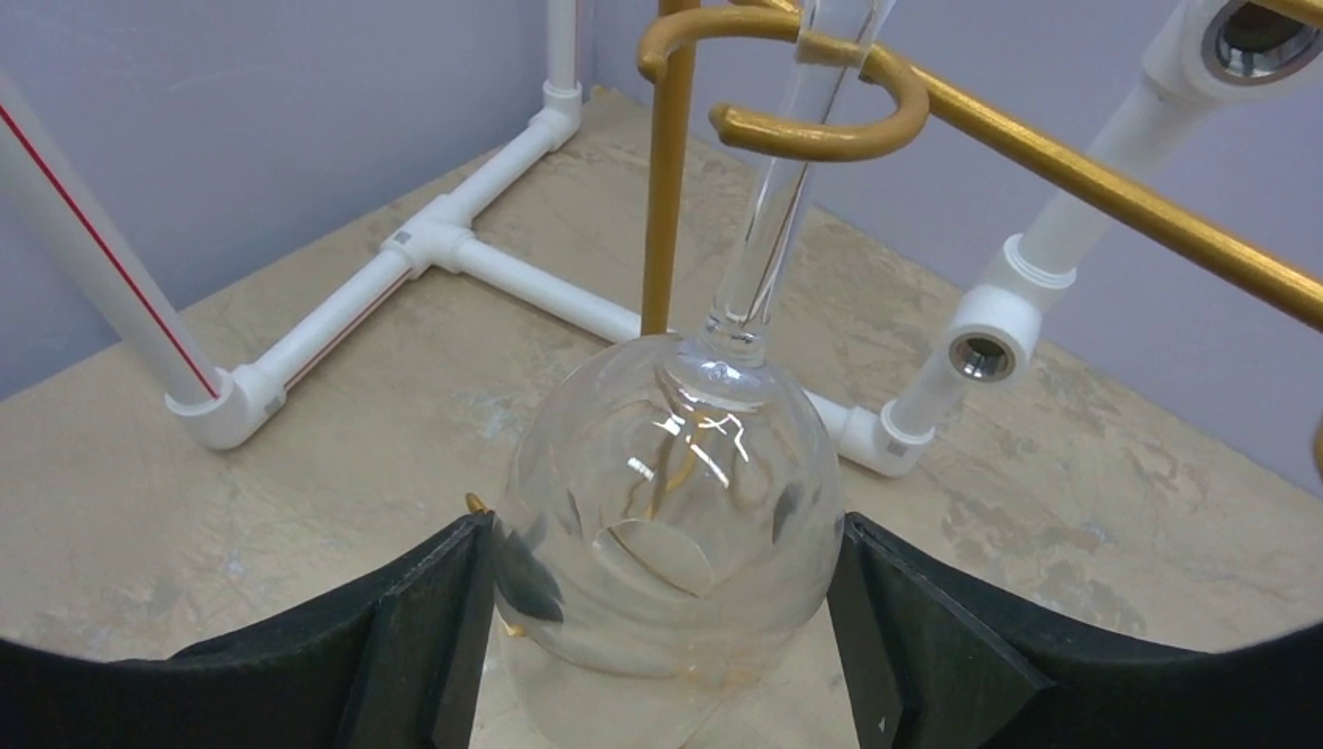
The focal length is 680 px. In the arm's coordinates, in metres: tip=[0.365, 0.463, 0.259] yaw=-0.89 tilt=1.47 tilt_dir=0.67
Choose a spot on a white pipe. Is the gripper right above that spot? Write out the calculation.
White pipe: pixel (47, 191)
Spot straight below the gripper: (665, 503)
Error right in the picture ~ -0.229 m
Error up in the picture ~ 0.139 m
Picture right, in the arm's axes = (cos(yaw), sin(yaw)) = (cos(-0.89), sin(-0.89)) = (0.629, -0.777)
Picture up, in the arm's axes = (-sin(yaw), cos(yaw)) = (0.777, 0.629)
Move = error right * picture right + error up * picture up = -0.229 * (0.629, -0.777) + 0.139 * (0.777, 0.629) = (-0.036, 0.265) m
New position = tip + move = (0.365, 0.463) + (-0.036, 0.265) = (0.329, 0.728) m
Distance to move = sqrt((-0.036)**2 + 0.265**2) = 0.267 m
Lined up (within 0.02 m)? 0.267 >= 0.02, so no
